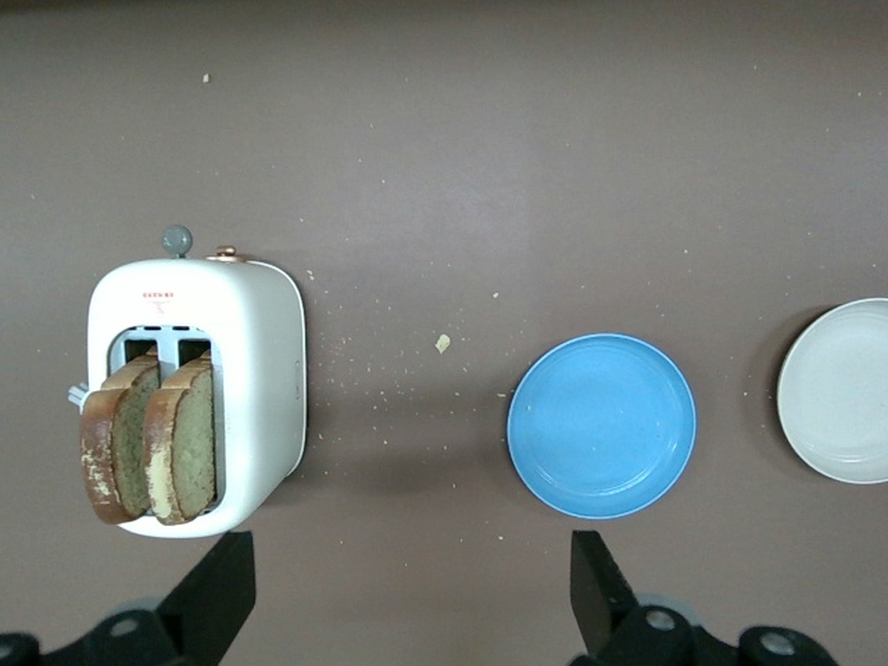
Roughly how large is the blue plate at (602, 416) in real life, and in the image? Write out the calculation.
Actual size ≈ 19.6 cm
Opposite edges: (508, 426), (695, 426)
Apparent size = 695 − 508 = 187 px
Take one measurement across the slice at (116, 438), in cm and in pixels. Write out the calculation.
Actual size ≈ 10.6 cm
Opposite edges: (110, 522), (122, 367)
Apparent size = √((122 − 110)² + (522 − 367)²) = 155 px
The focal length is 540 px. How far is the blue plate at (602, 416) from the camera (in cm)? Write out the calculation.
Depth = focal length × actual size / apparent size = 540 × 19.6 / 187 = 56.6 cm
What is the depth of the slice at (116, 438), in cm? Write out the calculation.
Depth = focal length × actual size / apparent size = 540 × 10.6 / 155 = 36.9 cm
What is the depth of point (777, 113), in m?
0.550
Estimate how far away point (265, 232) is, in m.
0.556
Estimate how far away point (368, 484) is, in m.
0.585
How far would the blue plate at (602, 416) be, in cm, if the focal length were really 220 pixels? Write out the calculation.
Depth = focal length × actual size / apparent size = 220 × 19.6 / 187 = 23.1 cm
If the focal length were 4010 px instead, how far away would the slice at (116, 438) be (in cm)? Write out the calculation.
Depth = focal length × actual size / apparent size = 4010 × 10.6 / 155 = 274.2 cm
